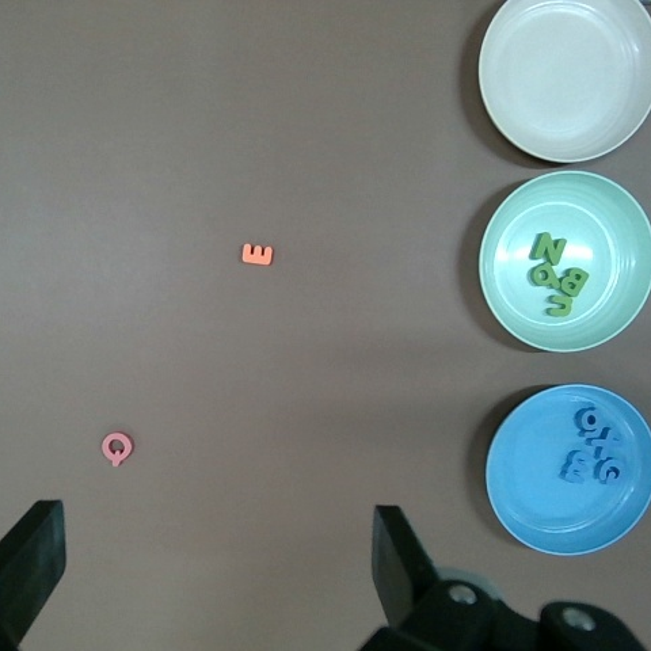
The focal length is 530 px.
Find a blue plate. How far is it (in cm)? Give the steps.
Pixel: (530, 478)
Opposite edges: (572, 384), (572, 555)
Apparent size = 555 - 384 = 171 px
Actual size ~ 20.0 cm
Depth = focal length * actual size / apparent size = 530 * 20.0 / 171 = 62.0 cm
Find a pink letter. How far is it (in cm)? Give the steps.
Pixel: (117, 446)
Opposite edges: (105, 456), (130, 435)
Apparent size = sqrt((130 - 105)**2 + (456 - 435)**2) = 33 px
Actual size ~ 3.7 cm
Depth = focal length * actual size / apparent size = 530 * 3.7 / 33 = 59.4 cm
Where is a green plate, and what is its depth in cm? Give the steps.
Pixel: (634, 273)
Opposite edges: (567, 171), (567, 351)
Apparent size = 351 - 171 = 180 px
Actual size ~ 19.8 cm
Depth = focal length * actual size / apparent size = 530 * 19.8 / 180 = 58.3 cm
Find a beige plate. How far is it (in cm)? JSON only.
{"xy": [570, 76], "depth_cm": 58.1}
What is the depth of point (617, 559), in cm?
62.4
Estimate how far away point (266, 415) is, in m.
0.602
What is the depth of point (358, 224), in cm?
58.9
